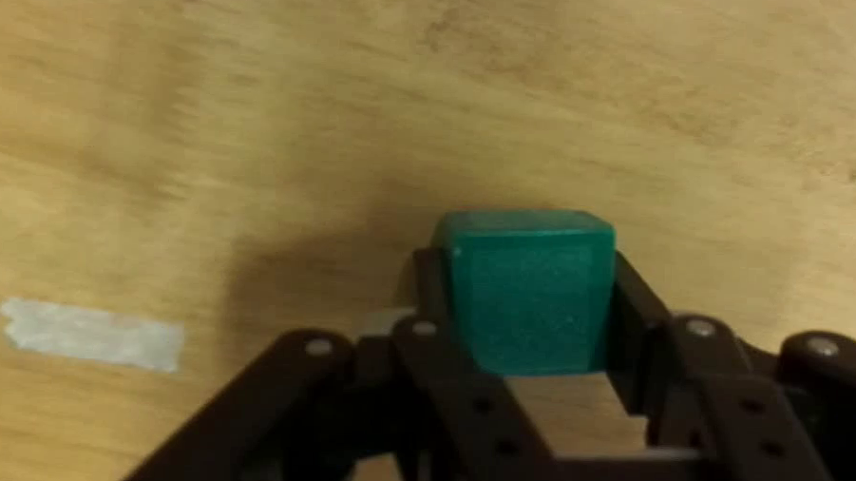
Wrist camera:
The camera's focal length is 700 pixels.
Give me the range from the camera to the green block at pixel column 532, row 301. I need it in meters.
0.147 m
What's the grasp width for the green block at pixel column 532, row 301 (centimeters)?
3.5 cm
